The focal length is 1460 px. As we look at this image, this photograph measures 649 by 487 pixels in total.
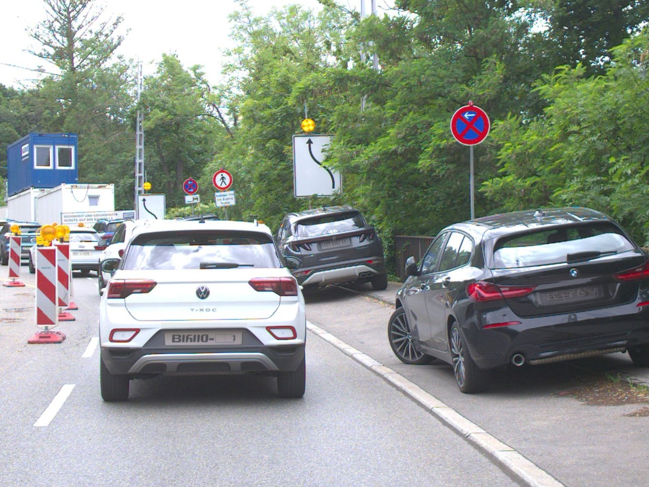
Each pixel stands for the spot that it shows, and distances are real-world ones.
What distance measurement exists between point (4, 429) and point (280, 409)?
7.65 ft

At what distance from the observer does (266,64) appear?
169ft

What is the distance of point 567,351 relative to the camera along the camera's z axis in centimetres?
1187

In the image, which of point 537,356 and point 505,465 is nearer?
point 505,465

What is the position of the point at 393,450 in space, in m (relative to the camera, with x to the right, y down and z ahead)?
(0.47, 1.40, 9.98)

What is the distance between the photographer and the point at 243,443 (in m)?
10.3

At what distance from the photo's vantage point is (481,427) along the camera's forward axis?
419 inches

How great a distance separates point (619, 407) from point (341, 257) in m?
15.2

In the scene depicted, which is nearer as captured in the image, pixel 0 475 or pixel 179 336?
pixel 0 475

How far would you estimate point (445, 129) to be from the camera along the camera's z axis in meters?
27.0

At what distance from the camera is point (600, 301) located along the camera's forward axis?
11851mm

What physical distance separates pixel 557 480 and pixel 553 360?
11.9 ft

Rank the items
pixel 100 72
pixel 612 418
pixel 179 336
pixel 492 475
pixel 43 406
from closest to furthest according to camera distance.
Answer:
pixel 492 475 → pixel 612 418 → pixel 179 336 → pixel 43 406 → pixel 100 72

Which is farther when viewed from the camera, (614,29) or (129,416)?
(614,29)

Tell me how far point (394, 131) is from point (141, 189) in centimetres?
4206

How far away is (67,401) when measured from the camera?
42.1 ft

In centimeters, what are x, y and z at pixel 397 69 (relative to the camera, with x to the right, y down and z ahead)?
(167, -394, 3337)

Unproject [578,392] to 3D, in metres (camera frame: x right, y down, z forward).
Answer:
(2.11, 1.23, 12.21)

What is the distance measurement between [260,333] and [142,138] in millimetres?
61632

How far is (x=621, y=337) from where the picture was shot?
38.7 feet

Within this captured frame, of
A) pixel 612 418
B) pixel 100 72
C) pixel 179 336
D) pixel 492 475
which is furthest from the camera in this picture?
pixel 100 72

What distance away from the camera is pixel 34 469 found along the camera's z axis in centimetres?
922

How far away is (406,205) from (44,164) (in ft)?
159
